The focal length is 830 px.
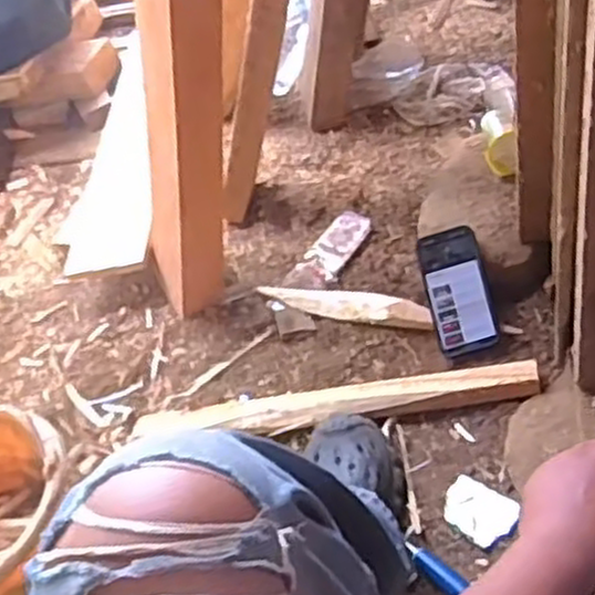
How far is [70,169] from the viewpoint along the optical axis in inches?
59.92

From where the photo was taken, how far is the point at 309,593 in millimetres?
468

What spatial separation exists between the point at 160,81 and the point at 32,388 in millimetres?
473

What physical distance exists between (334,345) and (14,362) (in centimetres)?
44.7

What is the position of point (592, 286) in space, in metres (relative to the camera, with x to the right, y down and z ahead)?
(0.275, -0.010, 0.743)

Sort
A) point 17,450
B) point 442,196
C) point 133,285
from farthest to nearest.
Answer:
point 133,285, point 442,196, point 17,450

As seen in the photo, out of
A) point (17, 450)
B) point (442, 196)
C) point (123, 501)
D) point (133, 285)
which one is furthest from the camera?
point (133, 285)

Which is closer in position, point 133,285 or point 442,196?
point 442,196

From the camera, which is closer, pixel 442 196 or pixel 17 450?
pixel 17 450

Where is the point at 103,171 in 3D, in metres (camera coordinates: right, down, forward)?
(-0.291, -0.197, 1.383)

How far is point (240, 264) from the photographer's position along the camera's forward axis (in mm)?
1260

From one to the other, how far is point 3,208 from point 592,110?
110.6cm

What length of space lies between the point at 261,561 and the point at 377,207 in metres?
0.858

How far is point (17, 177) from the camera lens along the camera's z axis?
1.524 meters

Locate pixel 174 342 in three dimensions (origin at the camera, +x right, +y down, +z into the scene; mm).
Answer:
(-160, 61, 1195)

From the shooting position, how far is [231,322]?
119.5cm

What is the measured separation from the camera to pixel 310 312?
1.165 meters

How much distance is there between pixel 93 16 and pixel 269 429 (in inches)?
39.57

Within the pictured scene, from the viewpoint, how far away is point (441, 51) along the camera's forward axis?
1.463 metres

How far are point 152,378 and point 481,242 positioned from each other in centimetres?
47.4

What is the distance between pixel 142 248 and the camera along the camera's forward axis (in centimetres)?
122.4

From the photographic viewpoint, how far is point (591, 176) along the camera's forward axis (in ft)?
2.163
